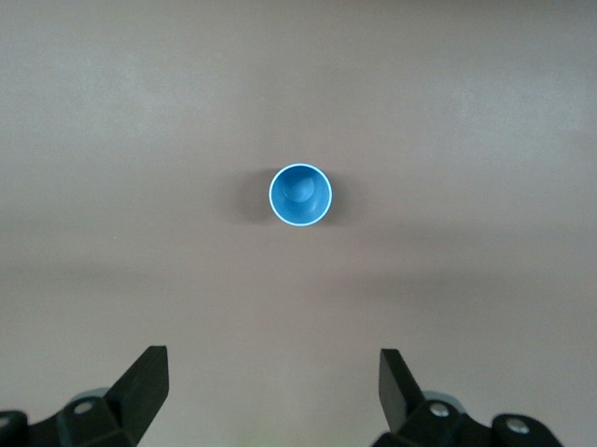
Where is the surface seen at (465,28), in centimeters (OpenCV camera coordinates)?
(23.5, -28.2, 51.3)

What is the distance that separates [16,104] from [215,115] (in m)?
0.285

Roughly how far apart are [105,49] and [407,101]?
437mm

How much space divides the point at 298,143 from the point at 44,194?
392mm

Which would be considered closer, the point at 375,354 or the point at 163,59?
the point at 163,59

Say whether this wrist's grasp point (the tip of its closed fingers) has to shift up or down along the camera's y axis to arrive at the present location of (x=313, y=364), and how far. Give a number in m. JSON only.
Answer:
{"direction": "down", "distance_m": 0.179}

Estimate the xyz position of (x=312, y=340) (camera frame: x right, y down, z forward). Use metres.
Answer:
(0.020, 0.194, 0.604)

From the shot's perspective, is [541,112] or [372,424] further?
[372,424]

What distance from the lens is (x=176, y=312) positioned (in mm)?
586

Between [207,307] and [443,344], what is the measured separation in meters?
0.402

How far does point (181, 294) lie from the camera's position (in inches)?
22.84

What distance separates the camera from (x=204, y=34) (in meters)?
0.503

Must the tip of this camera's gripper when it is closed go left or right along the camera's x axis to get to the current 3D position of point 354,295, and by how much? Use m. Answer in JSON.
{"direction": "right", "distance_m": 0.099}

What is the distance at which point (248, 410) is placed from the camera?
627 mm

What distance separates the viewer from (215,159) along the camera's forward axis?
0.539 m

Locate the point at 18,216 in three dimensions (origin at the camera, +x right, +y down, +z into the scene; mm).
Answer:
(-431, -13, 545)

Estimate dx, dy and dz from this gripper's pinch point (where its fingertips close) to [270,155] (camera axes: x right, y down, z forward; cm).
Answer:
(-3.4, -16.5, 37.7)

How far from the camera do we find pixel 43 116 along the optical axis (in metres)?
0.517

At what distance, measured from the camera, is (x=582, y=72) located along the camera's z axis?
1.740ft

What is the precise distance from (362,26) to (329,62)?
67mm

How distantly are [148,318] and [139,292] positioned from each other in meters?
0.047

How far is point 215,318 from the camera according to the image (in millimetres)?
591

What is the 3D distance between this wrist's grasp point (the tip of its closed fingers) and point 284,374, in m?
0.494

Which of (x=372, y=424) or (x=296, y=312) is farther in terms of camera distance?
(x=372, y=424)

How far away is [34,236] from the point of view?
21.74 inches
